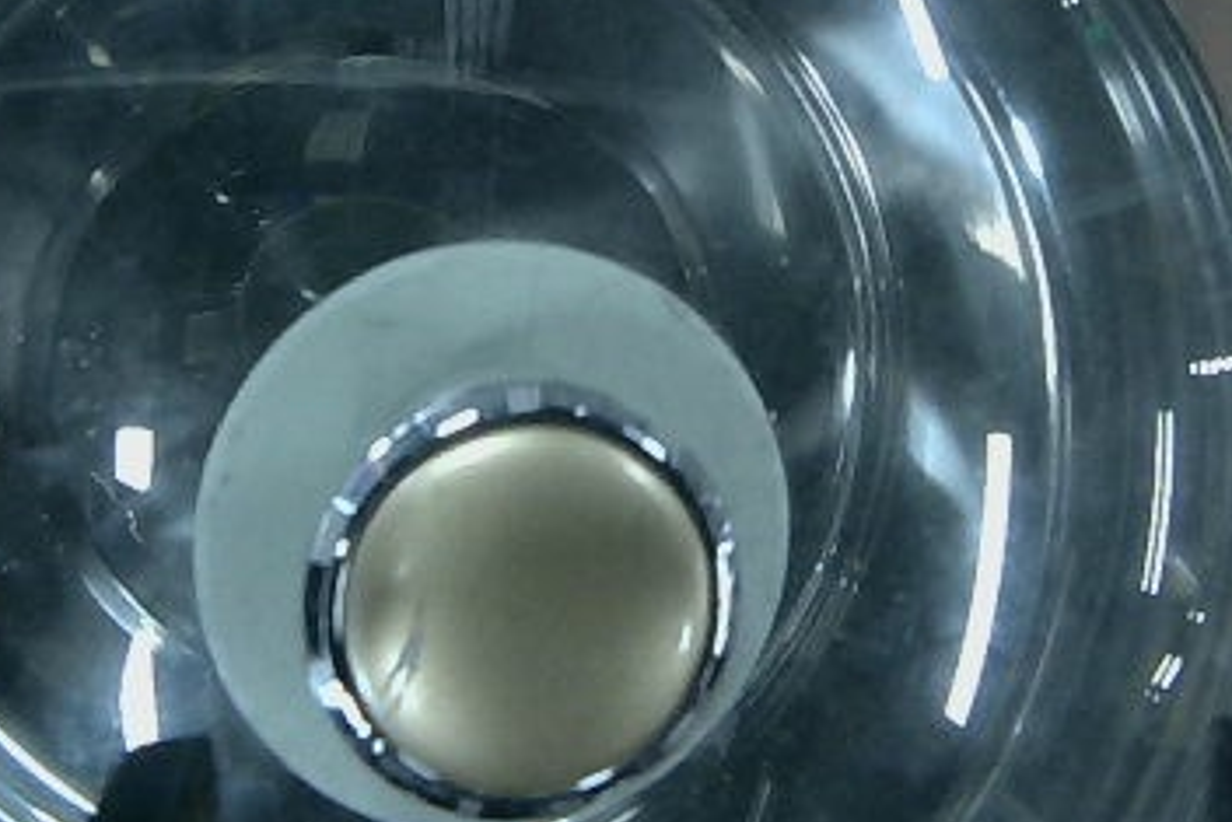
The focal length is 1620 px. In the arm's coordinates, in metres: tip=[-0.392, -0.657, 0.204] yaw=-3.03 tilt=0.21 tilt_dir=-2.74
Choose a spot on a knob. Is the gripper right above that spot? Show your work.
Knob: pixel (523, 606)
Spot straight below the gripper: (688, 745)
Offset right in the image ≈ -0.017 m
Offset up in the image ≈ 0.016 m
Image right, in the arm's axes = (cos(yaw), sin(yaw)) = (cos(-3.03), sin(-3.03)) = (-0.994, -0.111)
Image up, in the arm's axes = (-sin(yaw), cos(yaw)) = (0.111, -0.994)
Move = offset right * image right + offset up * image up = -0.017 * (-0.994, -0.111) + 0.016 * (0.111, -0.994) = (0.019, -0.014) m
Target = tip + move = (-0.392, -0.657) + (0.019, -0.014) = (-0.373, -0.671) m
Length of the move = sqrt(0.019^2 + (-0.014)^2) = 0.024 m
Lined up (within 0.02 m)? 0.024 >= 0.02, so no
